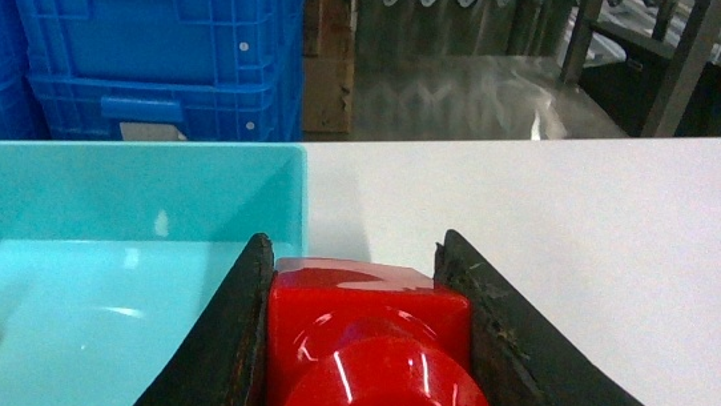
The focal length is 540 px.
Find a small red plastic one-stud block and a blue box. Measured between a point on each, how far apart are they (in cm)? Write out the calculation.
Small red plastic one-stud block: at (367, 338), depth ≈ 6.9 cm
Blue box: at (111, 15), depth ≈ 61.3 cm
Difference across the image ≈ 28.2 cm
Depth difference = 61.3 − 6.9 = 54.4 cm
Straight-line distance = √(difference across the image² + depth difference²) = √(28.2² + 54.4²) = 61.3 cm
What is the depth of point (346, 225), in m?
0.500
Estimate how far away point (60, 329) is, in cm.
39.4
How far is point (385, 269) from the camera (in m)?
0.090
